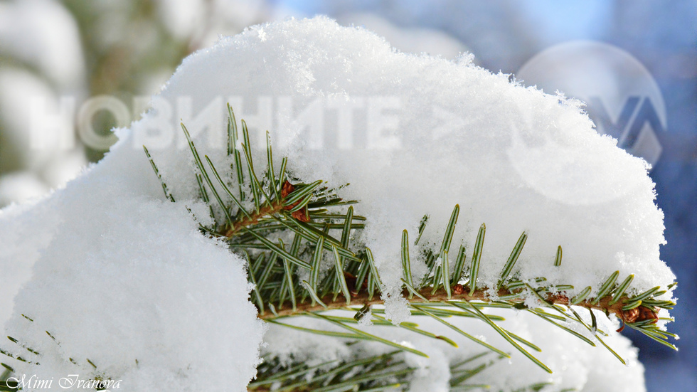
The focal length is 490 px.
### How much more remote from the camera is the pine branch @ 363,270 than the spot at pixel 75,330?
2.5 cm

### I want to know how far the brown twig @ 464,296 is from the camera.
16.4 cm

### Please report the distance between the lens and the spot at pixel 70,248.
16.3 cm

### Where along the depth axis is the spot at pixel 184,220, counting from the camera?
16.1 cm

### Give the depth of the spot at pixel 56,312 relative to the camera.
14.5 cm

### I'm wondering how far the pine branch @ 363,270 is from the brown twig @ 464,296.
3.5 cm

